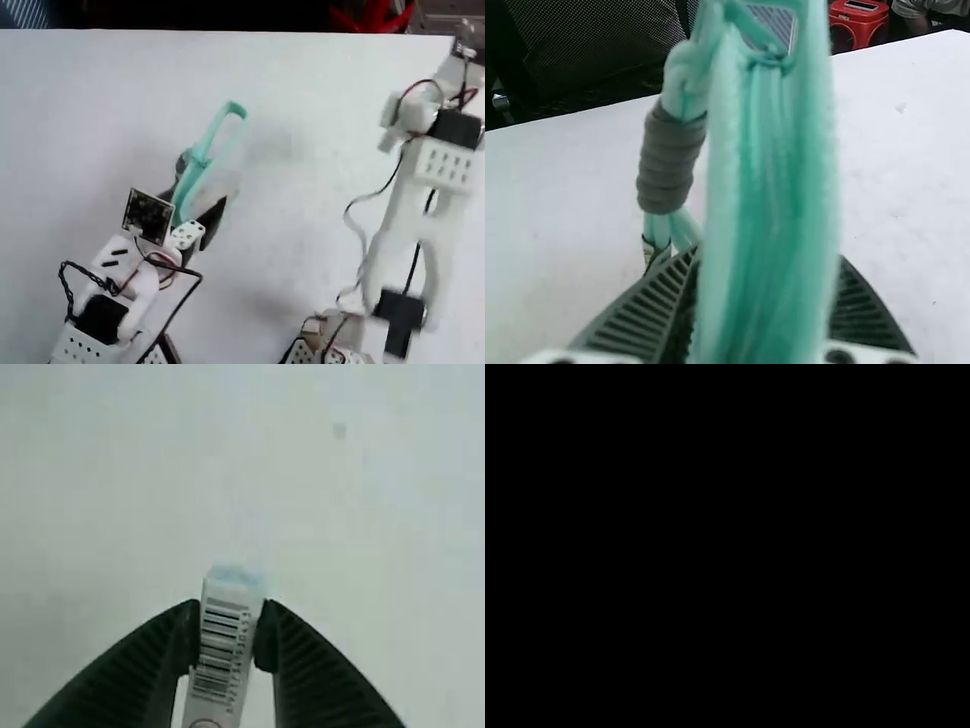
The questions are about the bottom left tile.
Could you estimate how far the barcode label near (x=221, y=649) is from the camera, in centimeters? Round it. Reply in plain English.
The barcode label near (x=221, y=649) has a depth from the camera of 14 cm.
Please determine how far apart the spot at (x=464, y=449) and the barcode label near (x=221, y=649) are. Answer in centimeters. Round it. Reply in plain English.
The spot at (x=464, y=449) and the barcode label near (x=221, y=649) sit about 23 cm from each other.
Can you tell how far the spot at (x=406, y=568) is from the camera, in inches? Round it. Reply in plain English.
Seen from the camera, the spot at (x=406, y=568) lies at a depth of 11 in.
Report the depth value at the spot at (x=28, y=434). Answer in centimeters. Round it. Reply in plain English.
The camera sees the spot at (x=28, y=434) at a depth of 30 cm.
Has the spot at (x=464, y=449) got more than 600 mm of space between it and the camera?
No
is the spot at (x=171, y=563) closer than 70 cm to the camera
Yes
